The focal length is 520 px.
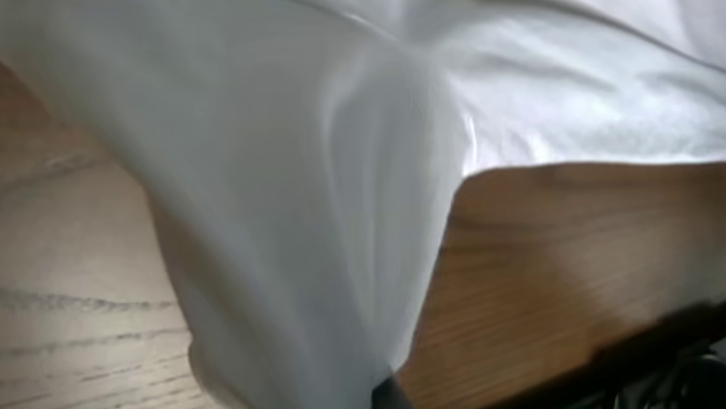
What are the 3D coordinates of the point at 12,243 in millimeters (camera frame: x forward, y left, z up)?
(190, 130, -15)

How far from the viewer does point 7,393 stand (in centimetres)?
20.1

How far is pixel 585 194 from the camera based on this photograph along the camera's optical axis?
346 mm

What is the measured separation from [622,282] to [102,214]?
356mm

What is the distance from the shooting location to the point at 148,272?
21.8cm

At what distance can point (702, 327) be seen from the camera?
455 millimetres

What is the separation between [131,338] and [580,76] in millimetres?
277

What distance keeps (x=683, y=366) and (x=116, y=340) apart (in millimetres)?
411

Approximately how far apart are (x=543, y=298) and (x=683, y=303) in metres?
0.181

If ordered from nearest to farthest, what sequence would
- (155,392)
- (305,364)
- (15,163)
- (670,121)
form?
1. (305,364)
2. (15,163)
3. (155,392)
4. (670,121)

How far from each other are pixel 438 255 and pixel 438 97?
0.288 feet

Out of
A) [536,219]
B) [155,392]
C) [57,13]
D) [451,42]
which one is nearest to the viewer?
[57,13]

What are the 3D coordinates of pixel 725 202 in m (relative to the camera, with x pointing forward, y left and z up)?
(0.438, -0.302, 0.002)

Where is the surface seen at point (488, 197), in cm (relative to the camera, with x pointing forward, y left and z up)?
(30.3, -7.2, 0.4)

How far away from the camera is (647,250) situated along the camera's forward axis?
0.398m

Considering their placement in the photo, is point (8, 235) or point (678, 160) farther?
point (678, 160)

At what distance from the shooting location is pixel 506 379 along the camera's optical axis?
352 millimetres

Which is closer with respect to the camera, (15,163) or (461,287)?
(15,163)

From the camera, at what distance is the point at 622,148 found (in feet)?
1.135

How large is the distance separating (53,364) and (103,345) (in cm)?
1.9

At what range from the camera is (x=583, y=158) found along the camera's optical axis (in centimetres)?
33.3

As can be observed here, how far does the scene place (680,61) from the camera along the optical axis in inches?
14.09

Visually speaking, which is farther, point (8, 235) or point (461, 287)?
point (461, 287)
